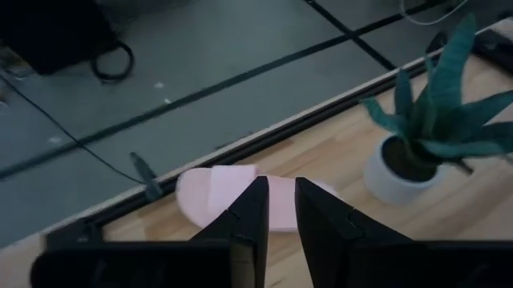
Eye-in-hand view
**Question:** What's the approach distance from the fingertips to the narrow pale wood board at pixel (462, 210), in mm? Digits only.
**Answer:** 247

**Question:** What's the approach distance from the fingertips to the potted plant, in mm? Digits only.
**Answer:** 199

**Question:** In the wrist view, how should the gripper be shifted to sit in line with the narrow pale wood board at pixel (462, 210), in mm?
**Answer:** right 307, then down 176

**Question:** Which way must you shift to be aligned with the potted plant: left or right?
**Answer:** right

